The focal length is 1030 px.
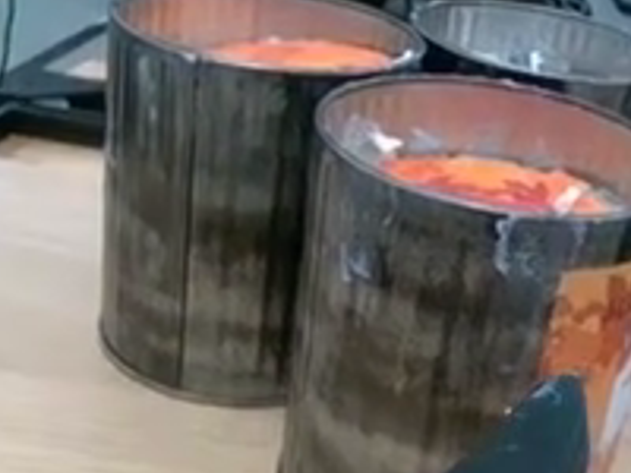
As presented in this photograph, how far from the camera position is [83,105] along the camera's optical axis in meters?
0.811

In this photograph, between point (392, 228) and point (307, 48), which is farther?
point (307, 48)

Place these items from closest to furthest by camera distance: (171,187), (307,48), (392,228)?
1. (392,228)
2. (171,187)
3. (307,48)

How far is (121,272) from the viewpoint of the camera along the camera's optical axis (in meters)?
0.263

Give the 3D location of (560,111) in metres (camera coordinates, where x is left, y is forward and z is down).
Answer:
(-0.056, 0.230, -0.029)

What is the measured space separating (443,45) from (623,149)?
0.062m

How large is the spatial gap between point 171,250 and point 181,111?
34mm

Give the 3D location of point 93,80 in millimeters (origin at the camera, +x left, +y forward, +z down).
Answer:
(165, 844, -121)

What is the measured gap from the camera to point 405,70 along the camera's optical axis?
23.8 centimetres

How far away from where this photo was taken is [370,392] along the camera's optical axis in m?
0.193

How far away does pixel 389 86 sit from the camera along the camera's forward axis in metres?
0.227

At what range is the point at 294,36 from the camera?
0.292m

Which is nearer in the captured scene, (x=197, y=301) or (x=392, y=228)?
(x=392, y=228)

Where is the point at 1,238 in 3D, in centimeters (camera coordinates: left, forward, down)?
(9.0, 32.9, 0.0)

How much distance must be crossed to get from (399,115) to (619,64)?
0.098 metres

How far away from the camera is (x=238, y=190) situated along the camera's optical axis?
0.236 m

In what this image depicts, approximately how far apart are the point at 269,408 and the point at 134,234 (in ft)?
0.174

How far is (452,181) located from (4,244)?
155mm

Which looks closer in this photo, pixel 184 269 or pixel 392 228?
pixel 392 228

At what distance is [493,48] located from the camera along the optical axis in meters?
0.306

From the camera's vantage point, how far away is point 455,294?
17.7cm

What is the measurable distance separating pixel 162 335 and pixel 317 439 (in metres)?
0.063

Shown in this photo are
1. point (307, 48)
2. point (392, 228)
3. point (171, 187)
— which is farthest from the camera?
point (307, 48)
